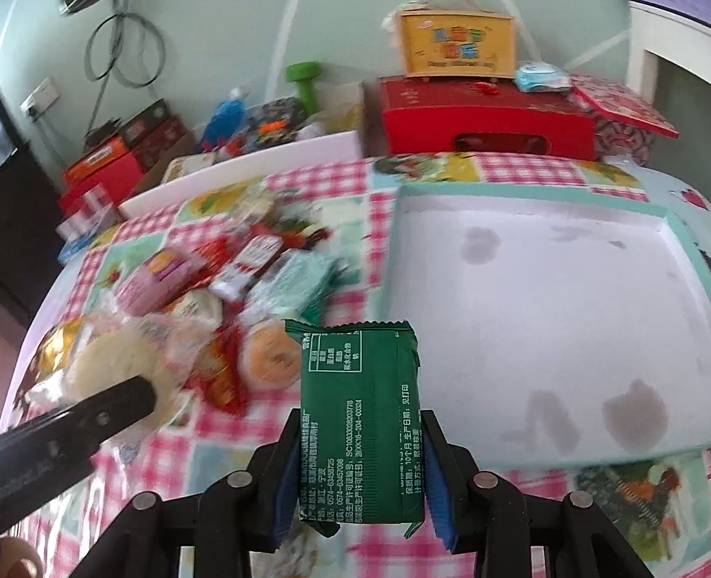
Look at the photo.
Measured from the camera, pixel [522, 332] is 20.0 cm away.
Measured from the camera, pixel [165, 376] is 13.4 cm away.
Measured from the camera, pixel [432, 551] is 12.9 cm away.
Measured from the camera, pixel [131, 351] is 13.0 cm away.
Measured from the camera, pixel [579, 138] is 37.8 cm away.
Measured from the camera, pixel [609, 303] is 19.7 cm away.
